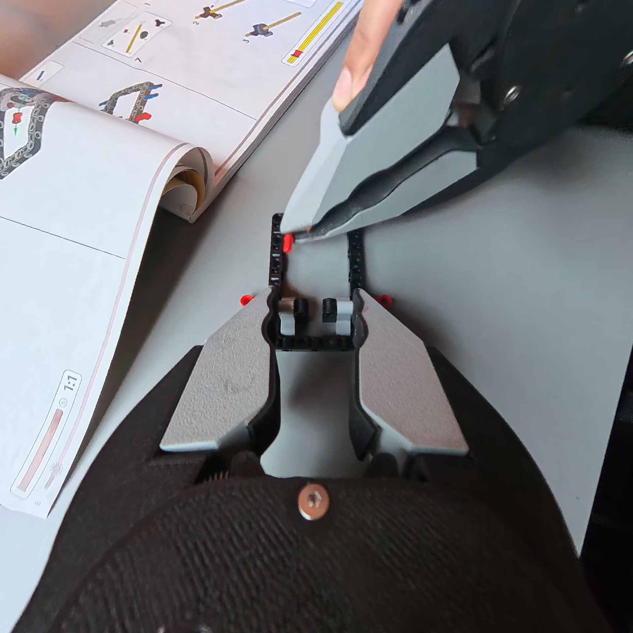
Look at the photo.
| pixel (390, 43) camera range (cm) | 8.5 |
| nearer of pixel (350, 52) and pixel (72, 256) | pixel (350, 52) |
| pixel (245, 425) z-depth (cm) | 6.7 |
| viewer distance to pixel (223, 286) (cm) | 16.4 |
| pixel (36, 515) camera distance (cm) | 13.0 |
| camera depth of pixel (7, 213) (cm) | 14.4 |
